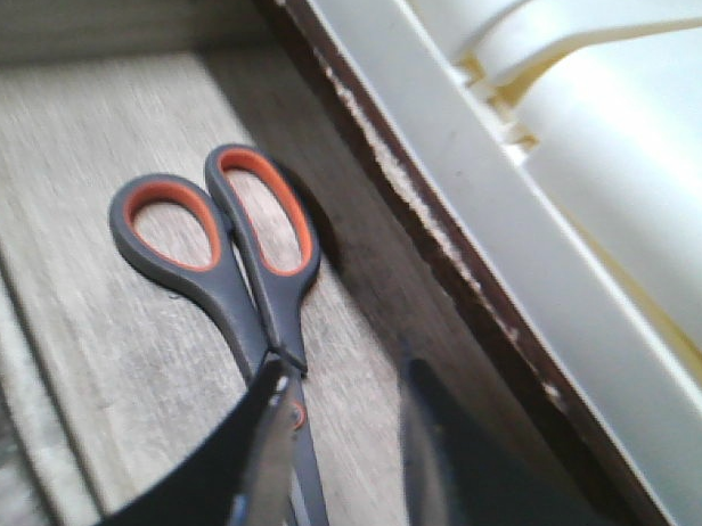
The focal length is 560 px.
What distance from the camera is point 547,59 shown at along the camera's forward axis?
13.8 cm

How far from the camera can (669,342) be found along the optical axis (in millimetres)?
135

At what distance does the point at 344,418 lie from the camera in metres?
0.210

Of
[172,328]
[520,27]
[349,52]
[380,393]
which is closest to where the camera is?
[520,27]

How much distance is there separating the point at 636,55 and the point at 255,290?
143mm

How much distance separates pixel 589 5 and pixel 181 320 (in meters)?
0.160

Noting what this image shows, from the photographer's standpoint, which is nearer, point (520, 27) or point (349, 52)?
point (520, 27)

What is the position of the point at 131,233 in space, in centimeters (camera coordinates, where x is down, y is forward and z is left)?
(-1.0, 20.2, 7.9)

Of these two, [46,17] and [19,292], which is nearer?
[19,292]

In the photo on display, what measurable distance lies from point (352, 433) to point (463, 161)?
0.361 feet

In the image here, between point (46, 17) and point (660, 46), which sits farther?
point (46, 17)

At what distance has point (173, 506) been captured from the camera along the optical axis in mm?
68

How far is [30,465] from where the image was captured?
0.159 m

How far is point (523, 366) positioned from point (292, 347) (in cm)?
8.5

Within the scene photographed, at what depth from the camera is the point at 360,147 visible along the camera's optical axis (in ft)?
0.572

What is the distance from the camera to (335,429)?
0.206 m

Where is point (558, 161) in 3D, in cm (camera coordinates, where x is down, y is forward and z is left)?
(-2.5, 13.7, -5.1)

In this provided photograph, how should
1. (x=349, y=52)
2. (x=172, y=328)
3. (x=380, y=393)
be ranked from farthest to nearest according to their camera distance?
(x=380, y=393) > (x=172, y=328) > (x=349, y=52)

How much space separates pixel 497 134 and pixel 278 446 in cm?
9.7

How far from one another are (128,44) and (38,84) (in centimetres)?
4.2

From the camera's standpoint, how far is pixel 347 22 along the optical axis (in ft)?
0.566

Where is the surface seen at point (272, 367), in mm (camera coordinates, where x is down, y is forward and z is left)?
(20, 110, 15)

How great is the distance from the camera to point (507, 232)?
153 millimetres
